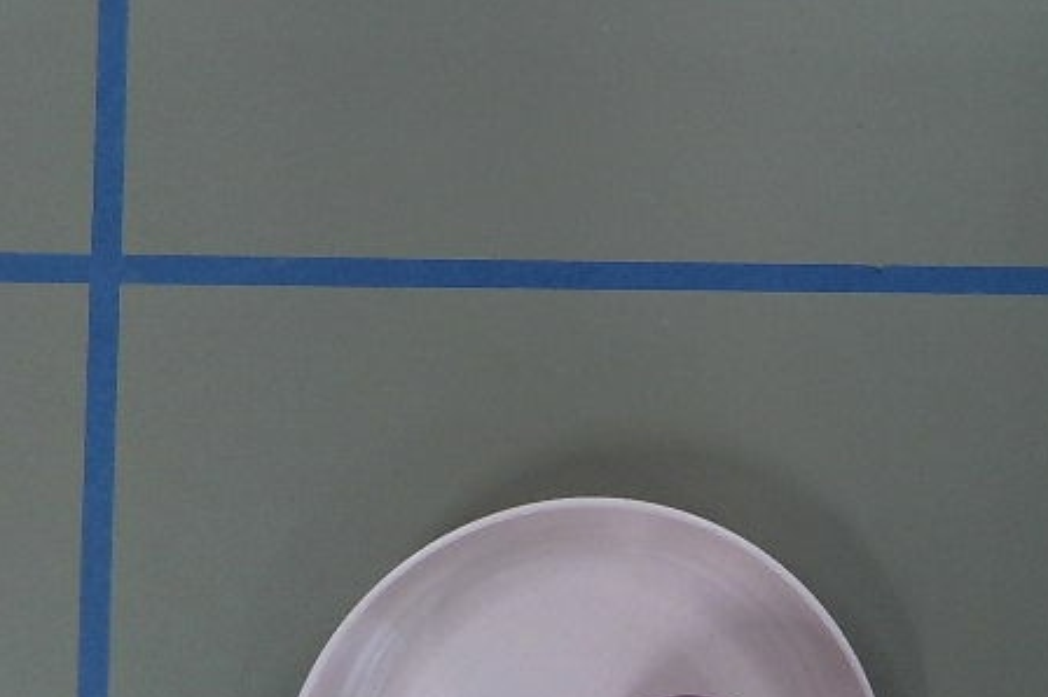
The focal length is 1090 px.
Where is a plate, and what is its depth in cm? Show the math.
Location: (457, 695)
Edges: (309, 677), (864, 677)
Apparent size = 864 - 309 = 555 px
Real size ≈ 18.0 cm
Depth = focal length * real size / apparent size = 1090 * 18.0 / 555 = 35.4 cm
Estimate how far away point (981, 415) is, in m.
0.392
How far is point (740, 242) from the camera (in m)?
0.388
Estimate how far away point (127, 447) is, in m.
0.372
